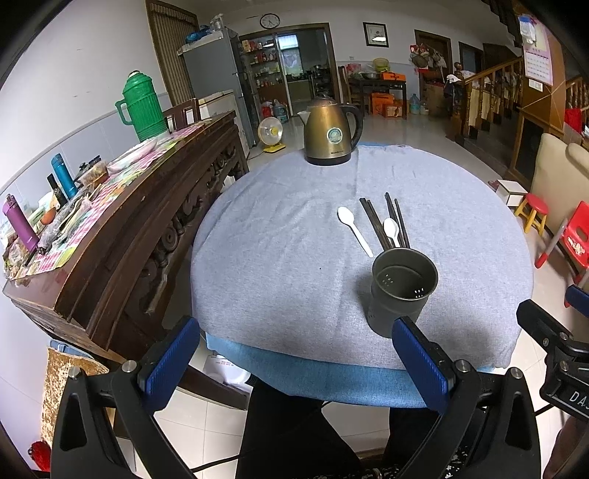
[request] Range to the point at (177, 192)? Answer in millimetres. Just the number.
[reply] 468
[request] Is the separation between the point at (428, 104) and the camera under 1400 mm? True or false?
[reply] false
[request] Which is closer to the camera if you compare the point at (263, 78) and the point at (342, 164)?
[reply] point at (342, 164)
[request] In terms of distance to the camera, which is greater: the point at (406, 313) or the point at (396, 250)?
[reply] point at (396, 250)
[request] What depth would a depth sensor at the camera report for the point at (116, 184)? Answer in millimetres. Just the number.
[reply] 397
